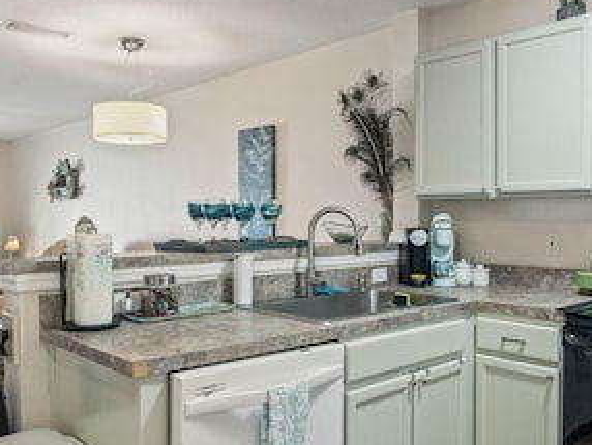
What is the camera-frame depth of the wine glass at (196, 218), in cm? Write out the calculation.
Opposite edges: (195, 200), (200, 241)
Physical size parallel to the image plane ≈ 18.1 cm
Size in the image = √((200 − 195)² + (241 − 200)²) = 41 px
Focal length ≈ 580 px
Depth = focal length × physical size ÷ size in the image = 580 × 18.1 ÷ 41 = 256.0 cm
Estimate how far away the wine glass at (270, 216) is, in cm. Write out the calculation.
Opposite edges: (274, 198), (265, 238)
Physical size parallel to the image plane ≈ 18.8 cm
Size in the image = √((274 − 265)² + (238 − 198)²) = 41 px
Depth = focal length × physical size ÷ size in the image = 580 × 18.8 ÷ 41 = 266.0 cm
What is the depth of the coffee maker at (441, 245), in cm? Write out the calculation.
Opposite edges: (441, 213), (444, 286)
Physical size parallel to the image plane ≈ 38.2 cm
Size in the image = √((444 − 441)² + (286 − 213)²) = 73 px
Depth = focal length × physical size ÷ size in the image = 580 × 38.2 ÷ 73 = 303.5 cm
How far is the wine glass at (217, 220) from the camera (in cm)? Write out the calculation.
Opposite edges: (217, 200), (223, 239)
Physical size parallel to the image plane ≈ 16.9 cm
Size in the image = √((223 − 217)² + (239 − 200)²) = 39 px
Depth = focal length × physical size ÷ size in the image = 580 × 16.9 ÷ 39 = 251.3 cm
